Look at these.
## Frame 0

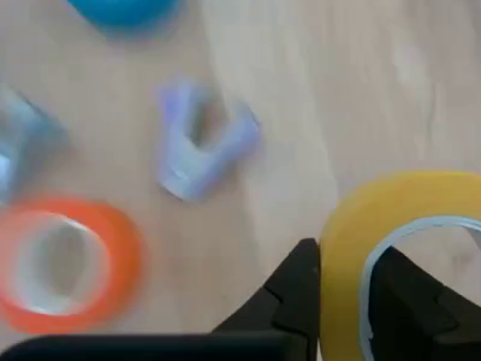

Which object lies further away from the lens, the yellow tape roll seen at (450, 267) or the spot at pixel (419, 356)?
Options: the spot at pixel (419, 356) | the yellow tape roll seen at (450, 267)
the yellow tape roll seen at (450, 267)
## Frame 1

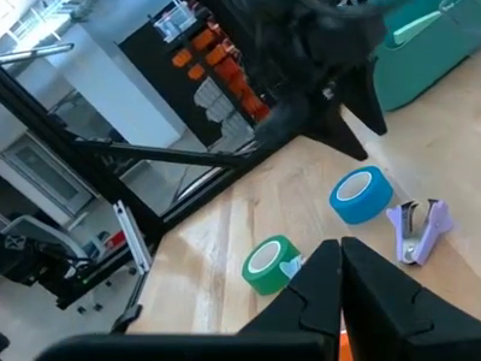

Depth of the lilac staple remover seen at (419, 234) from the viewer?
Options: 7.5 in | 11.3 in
11.3 in
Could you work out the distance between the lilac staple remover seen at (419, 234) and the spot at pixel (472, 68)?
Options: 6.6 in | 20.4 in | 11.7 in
11.7 in
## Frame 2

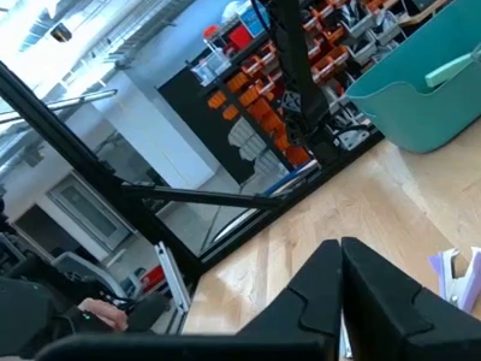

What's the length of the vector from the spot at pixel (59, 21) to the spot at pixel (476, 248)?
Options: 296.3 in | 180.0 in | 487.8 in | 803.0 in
180.0 in
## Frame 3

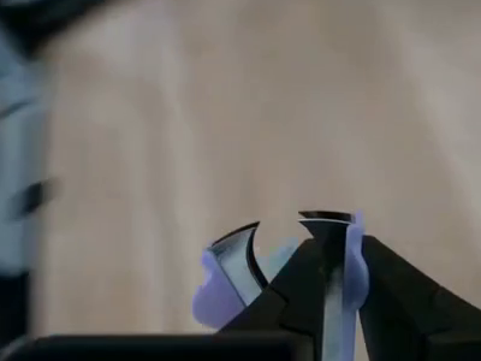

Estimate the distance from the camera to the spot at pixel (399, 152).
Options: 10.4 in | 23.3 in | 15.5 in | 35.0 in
10.4 in
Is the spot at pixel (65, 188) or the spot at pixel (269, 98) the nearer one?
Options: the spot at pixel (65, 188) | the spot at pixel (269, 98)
the spot at pixel (269, 98)
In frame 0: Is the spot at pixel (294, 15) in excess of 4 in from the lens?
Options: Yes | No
Yes
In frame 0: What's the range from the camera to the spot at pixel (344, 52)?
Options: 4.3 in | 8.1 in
8.1 in
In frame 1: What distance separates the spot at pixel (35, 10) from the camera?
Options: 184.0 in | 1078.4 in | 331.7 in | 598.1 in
184.0 in
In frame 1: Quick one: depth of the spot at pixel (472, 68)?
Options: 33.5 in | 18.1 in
18.1 in
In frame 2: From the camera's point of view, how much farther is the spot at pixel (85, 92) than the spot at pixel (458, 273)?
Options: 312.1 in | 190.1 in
190.1 in
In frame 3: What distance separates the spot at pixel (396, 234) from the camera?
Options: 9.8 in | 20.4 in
9.8 in
